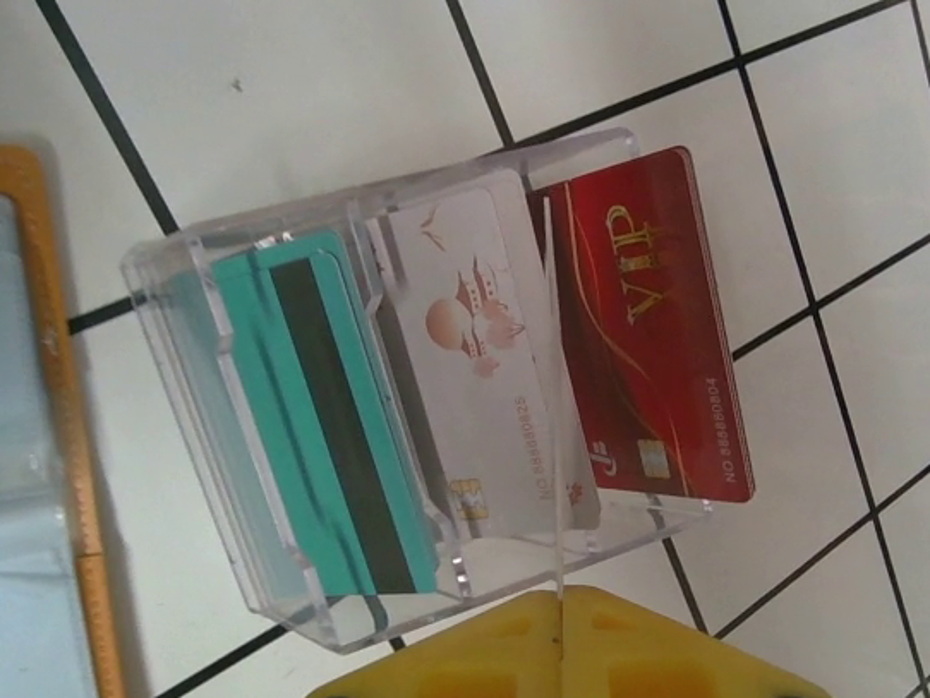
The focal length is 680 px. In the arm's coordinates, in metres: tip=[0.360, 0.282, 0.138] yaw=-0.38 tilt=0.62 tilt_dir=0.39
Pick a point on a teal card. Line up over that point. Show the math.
Teal card: at (314, 424)
Going straight down, the gripper lands at: (413, 511)
Offset right in the picture ≈ -0.020 m
Offset up in the picture ≈ 0.020 m
Picture right, in the arm's axes = (cos(yaw), sin(yaw)) = (cos(-0.38), sin(-0.38)) = (0.929, -0.371)
Picture up, in the arm's axes = (-sin(yaw), cos(yaw)) = (0.371, 0.929)
Move = offset right × picture right + offset up × picture up = -0.020 × (0.929, -0.371) + 0.020 × (0.371, 0.929) = (-0.011, 0.026) m
Goal = tip + move = (0.360, 0.282) + (-0.011, 0.026) = (0.349, 0.308) m
Distance to move = √((-0.011)² + 0.026²) = 0.028 m
Lined up to begin with (within 0.02 m)? 0.028 ≥ 0.02, so no
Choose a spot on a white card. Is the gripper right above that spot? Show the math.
White card: at (486, 362)
Going straight down, the gripper lands at: (413, 511)
Offset right in the picture ≈ 0.017 m
Offset up in the picture ≈ 0.035 m
Picture right, in the arm's axes = (cos(yaw), sin(yaw)) = (cos(-0.38), sin(-0.38)) = (0.929, -0.371)
Picture up, in the arm's axes = (-sin(yaw), cos(yaw)) = (0.371, 0.929)
Move = offset right × picture right + offset up × picture up = 0.017 × (0.929, -0.371) + 0.035 × (0.371, 0.929) = (0.029, 0.026) m
Goal = tip + move = (0.360, 0.282) + (0.029, 0.026) = (0.389, 0.308) m
Distance to move = √(0.029² + 0.026²) = 0.039 m
Lined up (within 0.02 m)? 0.039 ≥ 0.02, so no
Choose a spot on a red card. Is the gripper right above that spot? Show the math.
Red card: at (658, 326)
Going straight down, the gripper lands at: (413, 511)
Offset right in the picture ≈ 0.056 m
Offset up in the picture ≈ 0.043 m
Picture right, in the arm's axes = (cos(yaw), sin(yaw)) = (cos(-0.38), sin(-0.38)) = (0.929, -0.371)
Picture up, in the arm's axes = (-sin(yaw), cos(yaw)) = (0.371, 0.929)
Move = offset right × picture right + offset up × picture up = 0.056 × (0.929, -0.371) + 0.043 × (0.371, 0.929) = (0.068, 0.019) m
Goal = tip + move = (0.360, 0.282) + (0.068, 0.019) = (0.428, 0.301) m
Distance to move = √(0.068² + 0.019²) = 0.071 m
Lined up (within 0.02 m)? 0.071 ≥ 0.02, so no
